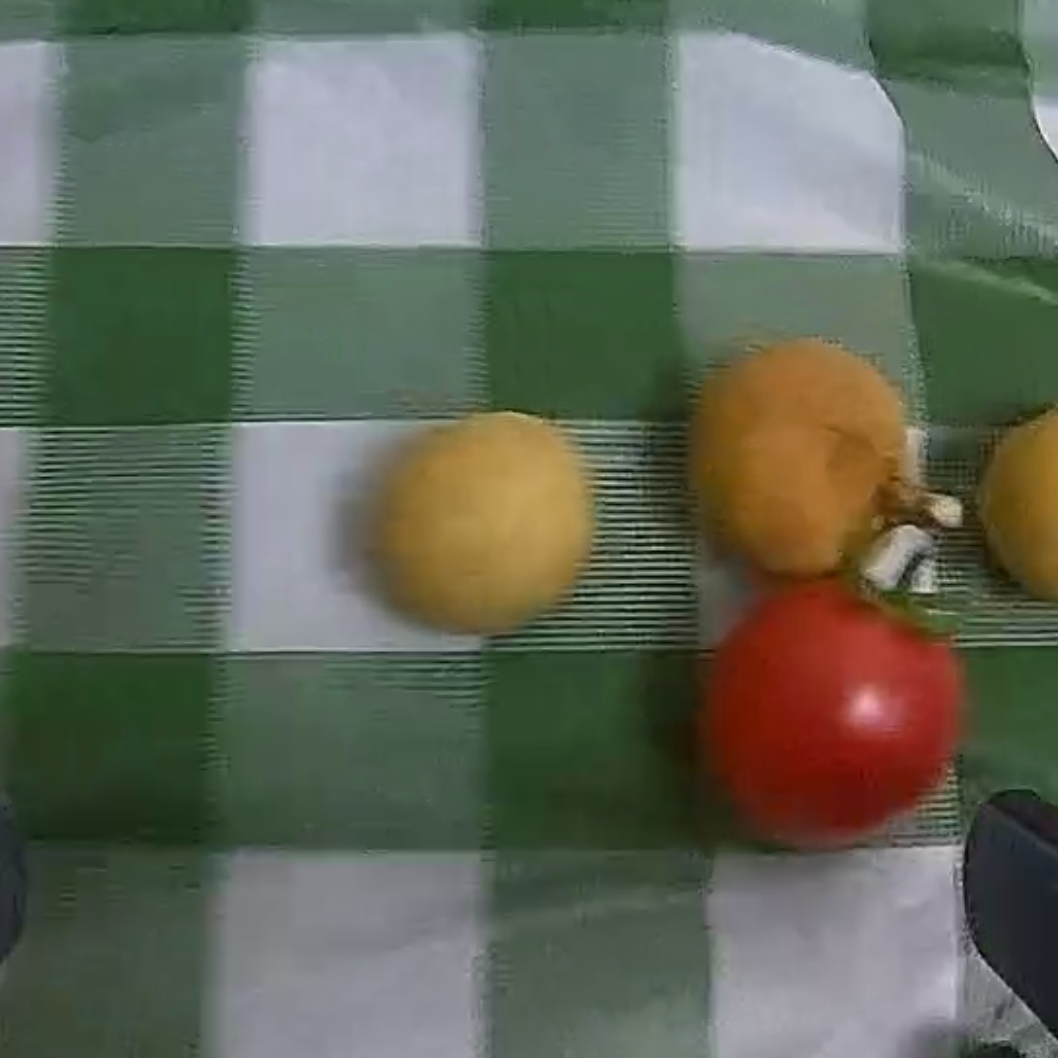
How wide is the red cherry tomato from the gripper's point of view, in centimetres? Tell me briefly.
My estimate is 3.0 cm.
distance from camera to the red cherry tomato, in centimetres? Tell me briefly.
Close to 15.9 cm.
